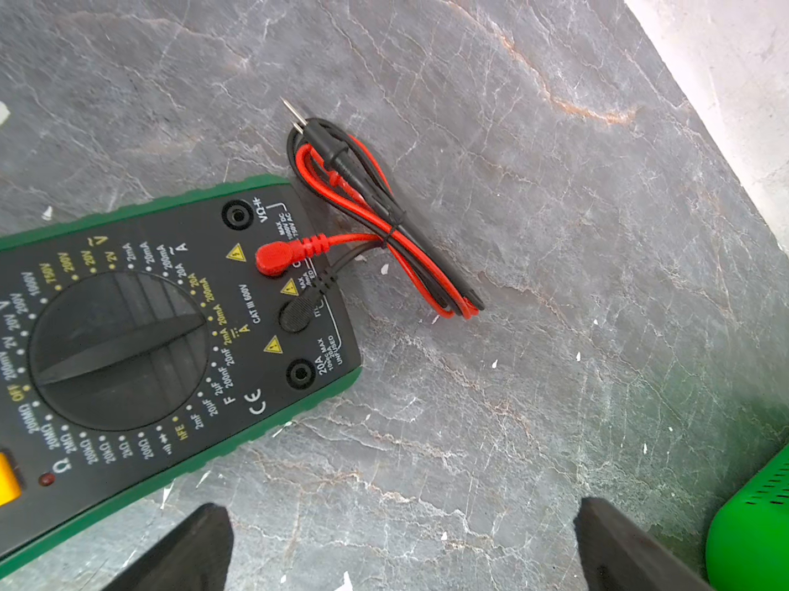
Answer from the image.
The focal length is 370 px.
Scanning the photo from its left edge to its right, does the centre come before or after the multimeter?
after

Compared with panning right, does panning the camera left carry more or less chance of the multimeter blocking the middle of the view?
more

